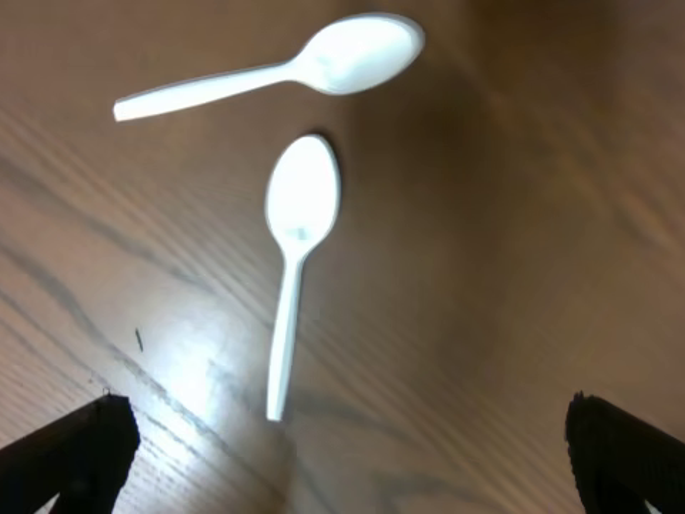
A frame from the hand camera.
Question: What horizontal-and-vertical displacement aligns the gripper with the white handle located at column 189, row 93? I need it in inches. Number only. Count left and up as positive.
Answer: (3, 2)

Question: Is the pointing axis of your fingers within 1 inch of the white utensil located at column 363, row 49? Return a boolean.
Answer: False

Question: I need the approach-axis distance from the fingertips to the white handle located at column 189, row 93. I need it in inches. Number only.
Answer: 8

